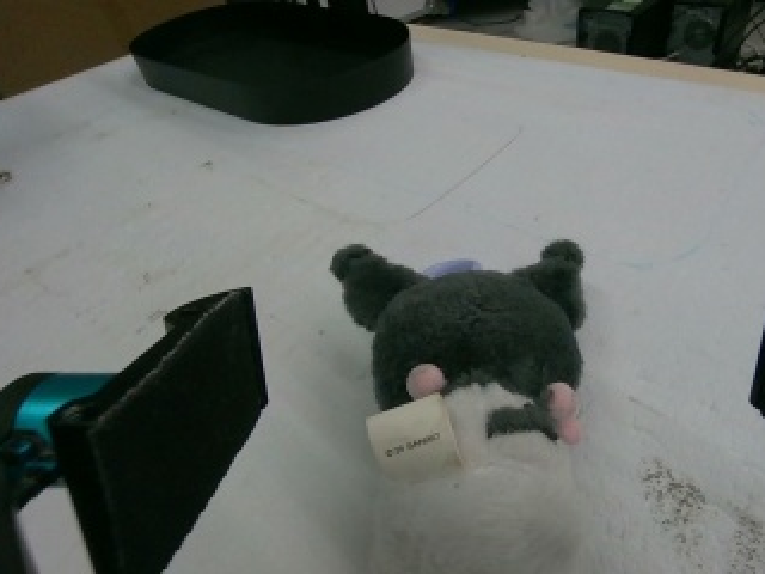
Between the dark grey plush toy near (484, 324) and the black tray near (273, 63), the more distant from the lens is the black tray.
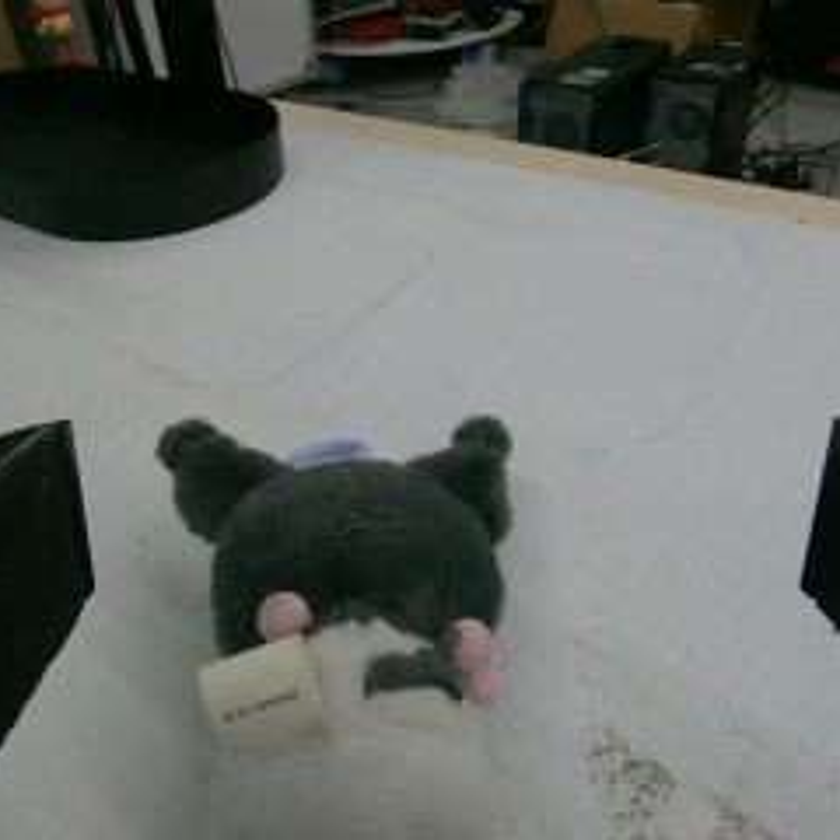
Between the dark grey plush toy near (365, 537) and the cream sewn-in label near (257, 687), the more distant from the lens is the dark grey plush toy.
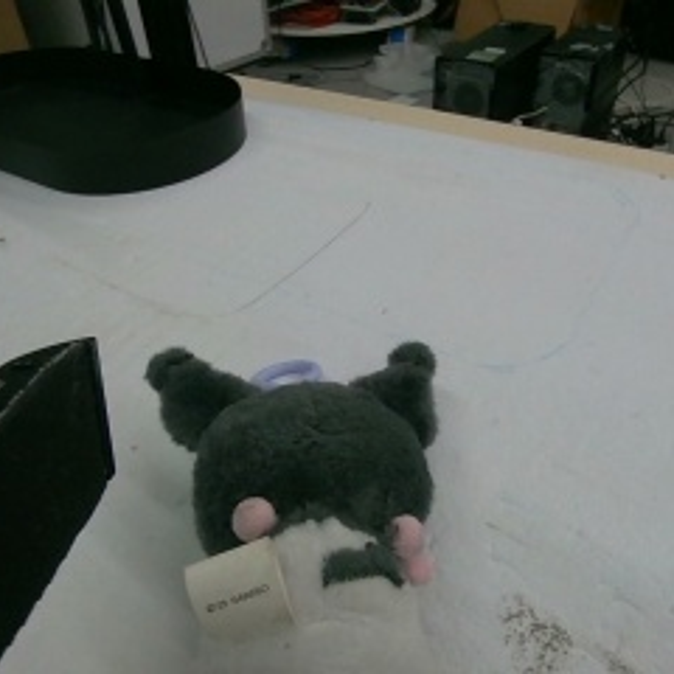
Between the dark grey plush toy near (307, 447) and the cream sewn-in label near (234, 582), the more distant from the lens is the dark grey plush toy.
